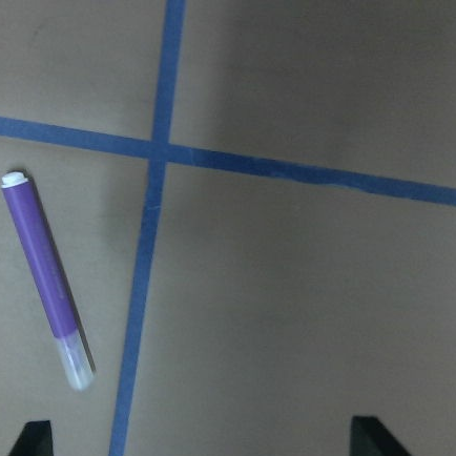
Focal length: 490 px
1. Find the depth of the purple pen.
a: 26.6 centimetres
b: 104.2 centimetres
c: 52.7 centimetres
a
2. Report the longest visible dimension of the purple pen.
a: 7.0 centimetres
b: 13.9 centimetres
b
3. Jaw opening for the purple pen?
1.7 centimetres
